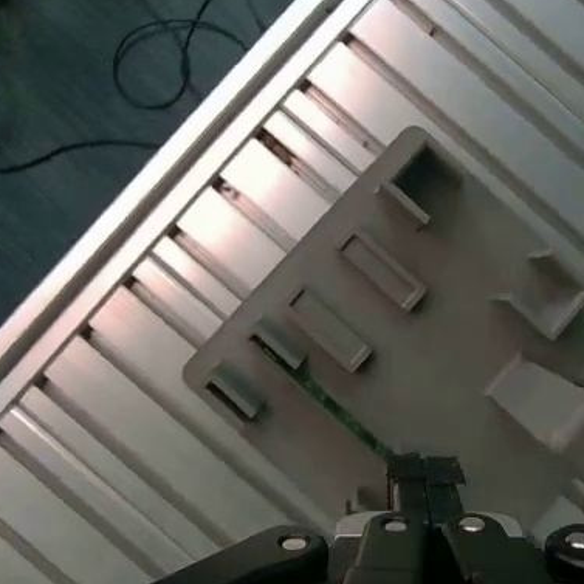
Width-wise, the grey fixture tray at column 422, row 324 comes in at 21.6 cm.
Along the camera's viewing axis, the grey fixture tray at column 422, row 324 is 36.5 cm out.
